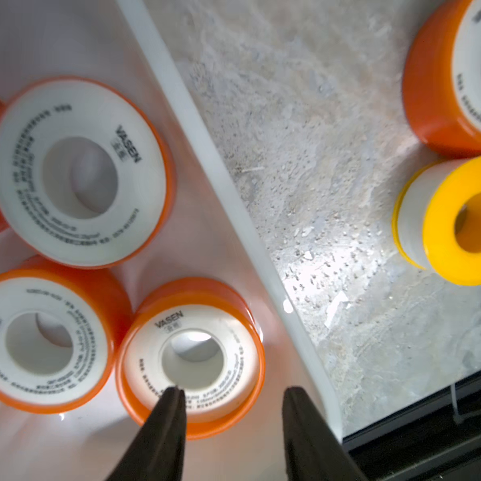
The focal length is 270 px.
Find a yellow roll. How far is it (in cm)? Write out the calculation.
Location: (467, 209)
Opposite edges: (458, 160), (478, 284)
Size in pixels = √((478 - 458)² + (284 - 160)²) = 126 px
Real size ≈ 5.9 cm
Depth = focal length × real size / size in pixels = 270 × 5.9 / 126 = 12.6 cm
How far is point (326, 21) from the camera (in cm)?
12.8
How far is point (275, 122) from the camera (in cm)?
13.7
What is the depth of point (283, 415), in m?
0.097
